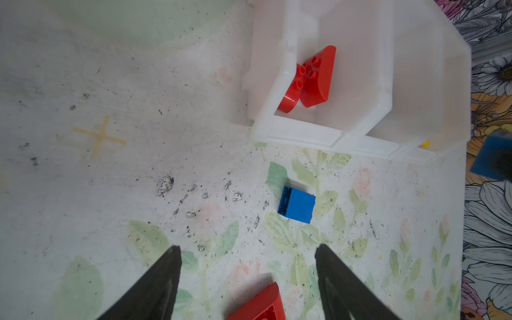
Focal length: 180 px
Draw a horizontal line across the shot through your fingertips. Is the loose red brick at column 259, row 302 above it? No.
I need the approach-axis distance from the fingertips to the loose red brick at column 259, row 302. Approximately 3.5cm.
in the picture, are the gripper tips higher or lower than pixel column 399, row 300 The gripper tips are higher in the picture.
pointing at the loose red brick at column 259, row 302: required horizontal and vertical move Just 0.9cm right and 11.5cm down.
